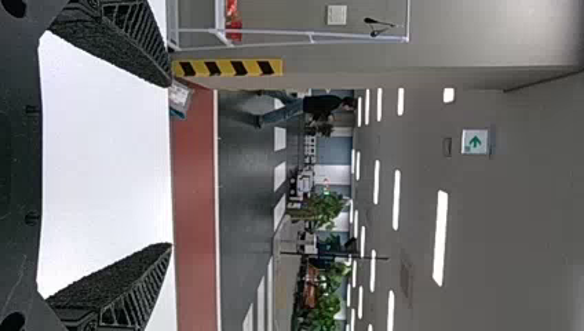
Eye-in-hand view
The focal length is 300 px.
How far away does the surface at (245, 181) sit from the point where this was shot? Approx. 435.7 centimetres
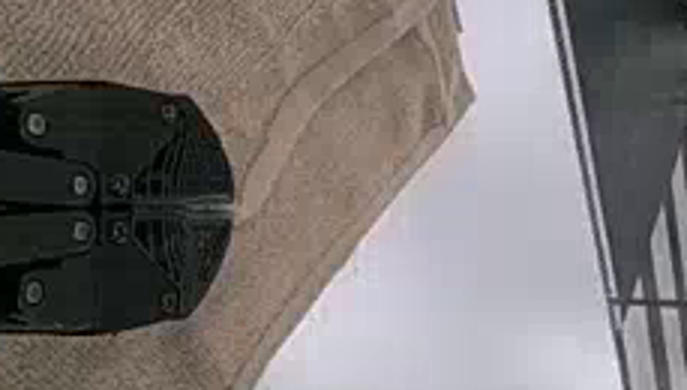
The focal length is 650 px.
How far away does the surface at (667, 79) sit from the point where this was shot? Approx. 486.0 centimetres
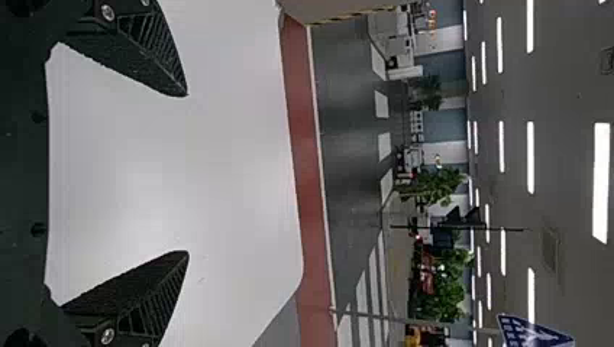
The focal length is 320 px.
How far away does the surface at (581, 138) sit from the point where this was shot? Approx. 363.1 centimetres
